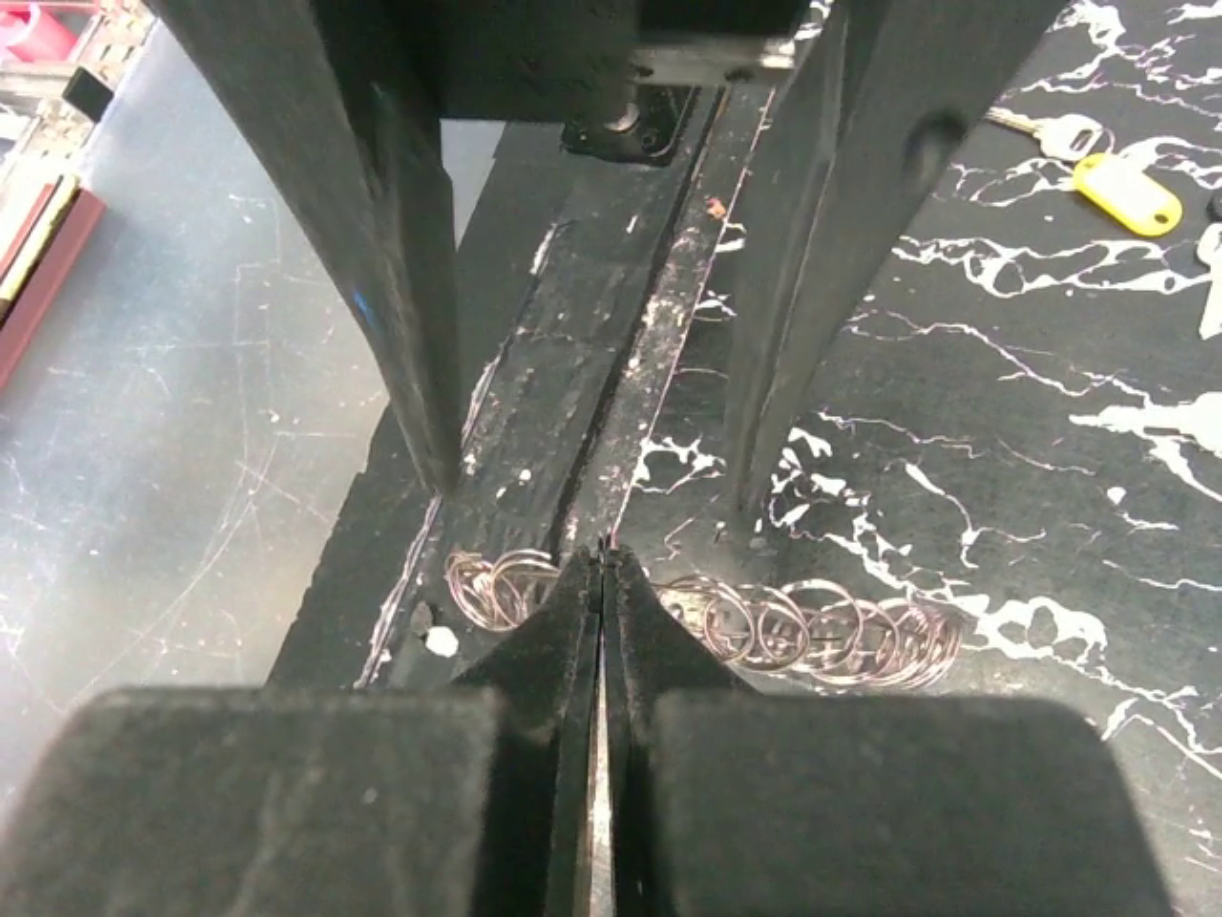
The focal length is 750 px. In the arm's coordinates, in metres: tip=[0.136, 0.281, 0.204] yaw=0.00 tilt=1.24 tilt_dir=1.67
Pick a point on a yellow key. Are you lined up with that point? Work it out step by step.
Yellow key: at (1110, 180)
Going straight down, the gripper lands at: (730, 663)
Offset right in the picture ≈ 0.184 m
Offset up in the picture ≈ 0.202 m
Picture right, in the arm's axes = (cos(yaw), sin(yaw)) = (cos(0.00), sin(0.00)) = (1.000, 0.000)
Picture up, in the arm's axes = (-sin(yaw), cos(yaw)) = (0.000, 1.000)
Move = offset right * picture right + offset up * picture up = 0.184 * (1.000, 0.000) + 0.202 * (0.000, 1.000) = (0.184, 0.202) m
New position = tip + move = (0.136, 0.281) + (0.184, 0.202) = (0.320, 0.483) m
Length of the move = sqrt(0.184^2 + 0.202^2) = 0.273 m
Lined up (within 0.02 m)? 0.273 >= 0.02, so no
